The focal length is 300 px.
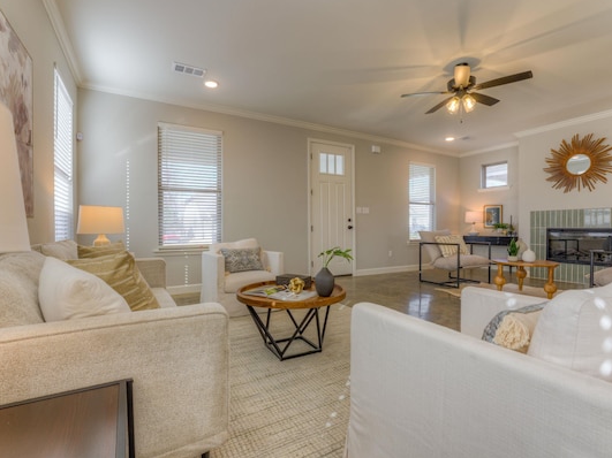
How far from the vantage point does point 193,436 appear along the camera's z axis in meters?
1.03

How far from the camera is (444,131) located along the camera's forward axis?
5480 mm

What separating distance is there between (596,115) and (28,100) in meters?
6.83

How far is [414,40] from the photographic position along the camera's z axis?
2.77 m

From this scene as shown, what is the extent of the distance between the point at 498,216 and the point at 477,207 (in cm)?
53

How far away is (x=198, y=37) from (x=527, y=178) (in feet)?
18.7

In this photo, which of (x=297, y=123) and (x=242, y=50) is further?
(x=297, y=123)

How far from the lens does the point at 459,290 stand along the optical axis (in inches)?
168

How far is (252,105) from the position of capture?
4.31 metres

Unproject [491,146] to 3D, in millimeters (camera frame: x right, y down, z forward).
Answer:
(3916, -1741, 6415)

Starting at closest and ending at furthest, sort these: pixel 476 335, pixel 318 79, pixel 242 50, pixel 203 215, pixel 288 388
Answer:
1. pixel 476 335
2. pixel 288 388
3. pixel 242 50
4. pixel 318 79
5. pixel 203 215

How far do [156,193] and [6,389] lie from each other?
3.52m

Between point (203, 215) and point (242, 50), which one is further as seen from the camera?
point (203, 215)

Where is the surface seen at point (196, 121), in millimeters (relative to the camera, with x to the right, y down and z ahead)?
(-1540, -1512, 4234)

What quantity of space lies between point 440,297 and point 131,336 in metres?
3.88

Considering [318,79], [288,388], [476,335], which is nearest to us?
[476,335]

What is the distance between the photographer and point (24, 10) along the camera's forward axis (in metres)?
1.95

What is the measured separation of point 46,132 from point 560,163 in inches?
267

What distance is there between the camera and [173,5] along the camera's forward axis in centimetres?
236

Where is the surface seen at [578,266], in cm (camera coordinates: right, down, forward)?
(438, 60, 490)

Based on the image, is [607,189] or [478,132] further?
[478,132]

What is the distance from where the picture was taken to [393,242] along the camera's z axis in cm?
618

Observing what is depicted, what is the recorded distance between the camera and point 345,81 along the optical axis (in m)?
3.58
